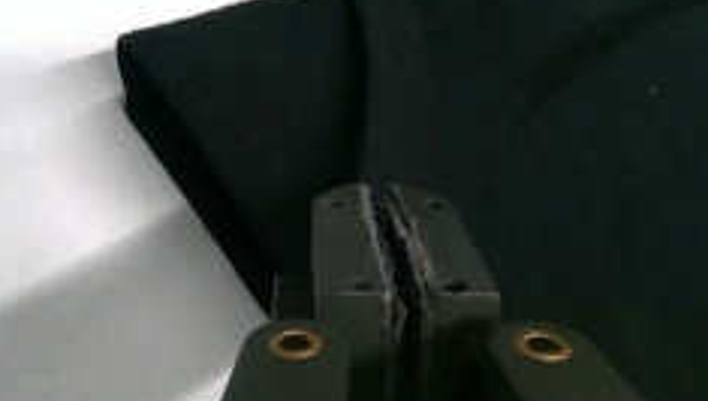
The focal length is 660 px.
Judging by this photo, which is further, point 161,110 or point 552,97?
point 552,97

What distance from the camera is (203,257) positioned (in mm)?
135

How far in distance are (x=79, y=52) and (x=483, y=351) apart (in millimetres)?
113

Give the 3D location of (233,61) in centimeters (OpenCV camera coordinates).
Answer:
(-2.8, -3.2, 14.8)

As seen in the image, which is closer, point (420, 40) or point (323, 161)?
point (323, 161)

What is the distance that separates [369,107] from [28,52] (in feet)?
0.260

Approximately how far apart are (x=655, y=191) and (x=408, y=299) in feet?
0.545

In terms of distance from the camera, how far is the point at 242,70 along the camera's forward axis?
0.149 m

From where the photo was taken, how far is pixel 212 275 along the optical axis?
0.135 meters

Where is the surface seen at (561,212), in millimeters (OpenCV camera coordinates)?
(60, 3, 194)

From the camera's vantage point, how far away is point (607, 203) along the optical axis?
0.206 meters

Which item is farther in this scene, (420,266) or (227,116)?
(227,116)

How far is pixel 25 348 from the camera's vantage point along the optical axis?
0.113 metres

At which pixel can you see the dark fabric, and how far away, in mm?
(613,140), 223 mm

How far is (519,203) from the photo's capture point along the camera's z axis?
18.7 cm

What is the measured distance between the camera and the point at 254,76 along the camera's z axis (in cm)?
15.0

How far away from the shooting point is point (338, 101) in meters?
0.164
